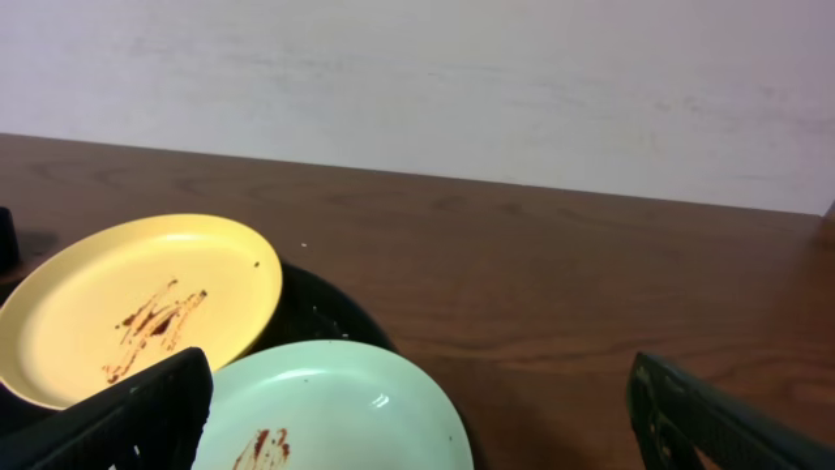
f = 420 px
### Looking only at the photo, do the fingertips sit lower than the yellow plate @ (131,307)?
yes

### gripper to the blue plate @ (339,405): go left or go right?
left

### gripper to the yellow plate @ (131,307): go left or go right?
left

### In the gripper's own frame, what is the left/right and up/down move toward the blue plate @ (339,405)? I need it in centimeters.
left by 4.6 cm; down by 13.3 cm

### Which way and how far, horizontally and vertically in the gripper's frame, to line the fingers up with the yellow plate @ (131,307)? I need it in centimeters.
left by 21.3 cm; down by 11.0 cm

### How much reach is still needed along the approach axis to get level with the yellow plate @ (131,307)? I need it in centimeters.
19.0 cm

